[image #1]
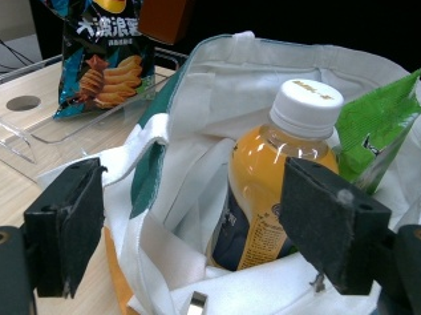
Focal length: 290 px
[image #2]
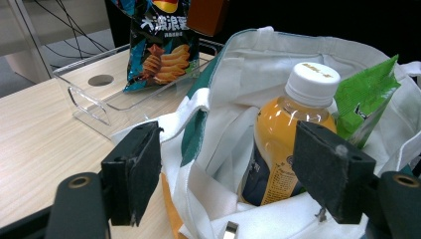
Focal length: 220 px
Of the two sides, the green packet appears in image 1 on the right.
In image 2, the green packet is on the right.
